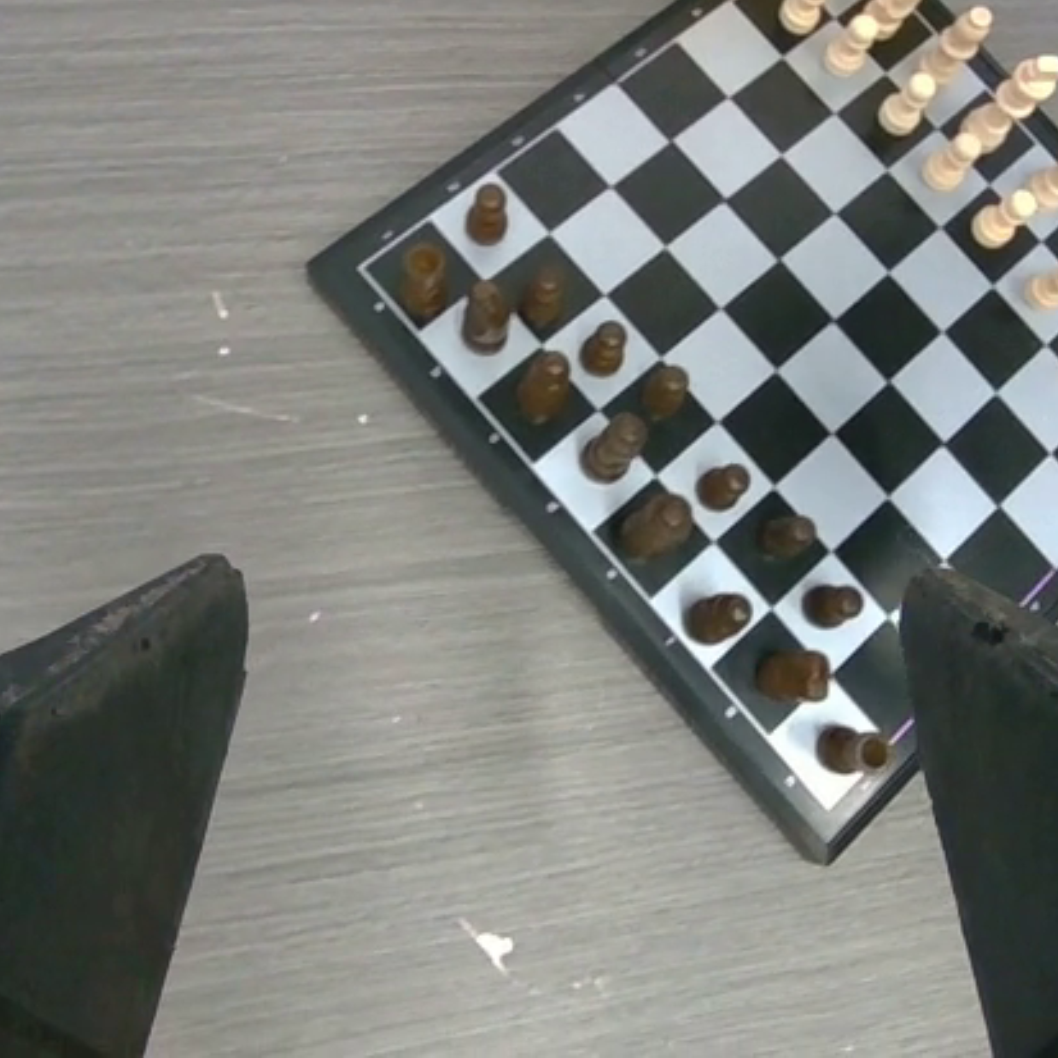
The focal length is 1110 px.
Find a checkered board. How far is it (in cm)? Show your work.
Position in the image: (721, 198)
Edges: (574, 74), (1028, 604)
Size in pixels = √((1028 − 574)² + (604 − 74)²) = 698 px
Actual size ≈ 26.7 cm
Distance = focal length × actual size / size in pixels = 1110 × 26.7 / 698 = 42.5 cm
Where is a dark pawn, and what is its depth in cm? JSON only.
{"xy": [623, 436], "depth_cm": 36.8}
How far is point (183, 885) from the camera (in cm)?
12.5
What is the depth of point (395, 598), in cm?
39.2
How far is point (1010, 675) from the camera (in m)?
0.11
